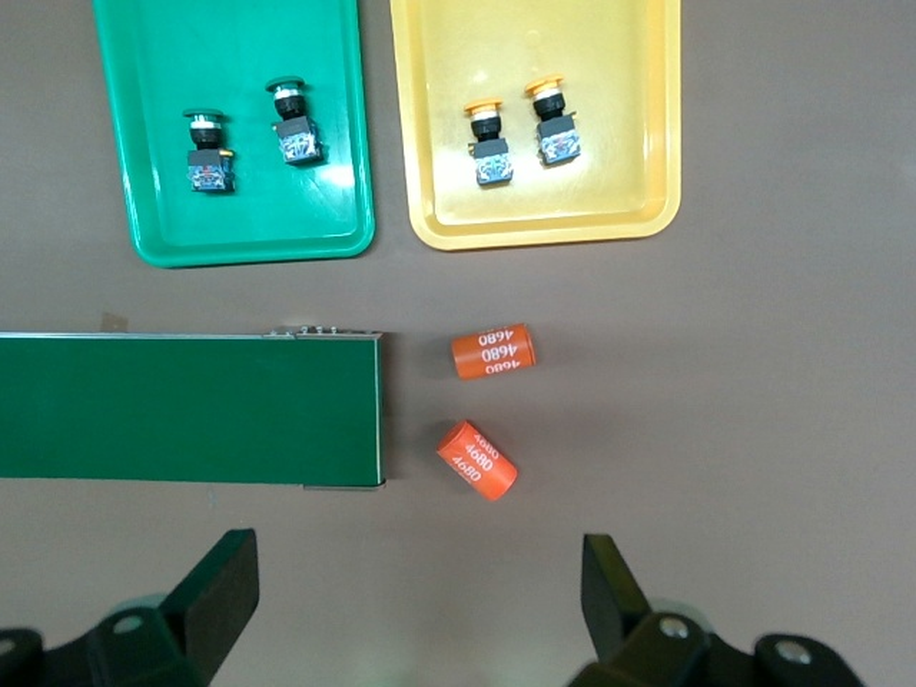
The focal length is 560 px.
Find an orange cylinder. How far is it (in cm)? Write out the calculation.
Location: (465, 450)
Edges: (448, 432), (506, 490)
Size in the image = √((506 - 448)² + (490 - 432)²) = 82 px
True size ≈ 8.7 cm
Depth = focal length · true size / size in the image = 560 · 8.7 / 82 = 59.4 cm
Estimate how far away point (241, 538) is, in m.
0.141
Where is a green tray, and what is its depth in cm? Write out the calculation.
Location: (176, 56)
Edges: (116, 137), (363, 117)
Size in the image = √((363 - 116)² + (137 - 117)²) = 248 px
True size ≈ 24.9 cm
Depth = focal length · true size / size in the image = 560 · 24.9 / 248 = 56.2 cm
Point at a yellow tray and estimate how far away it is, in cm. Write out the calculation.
Location: (463, 50)
Edges: (402, 125), (679, 125)
Size in the image = 679 - 402 = 277 px
True size ≈ 26.7 cm
Depth = focal length · true size / size in the image = 560 · 26.7 / 277 = 54.0 cm
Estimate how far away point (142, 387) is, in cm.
54.4
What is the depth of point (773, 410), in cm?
59.5
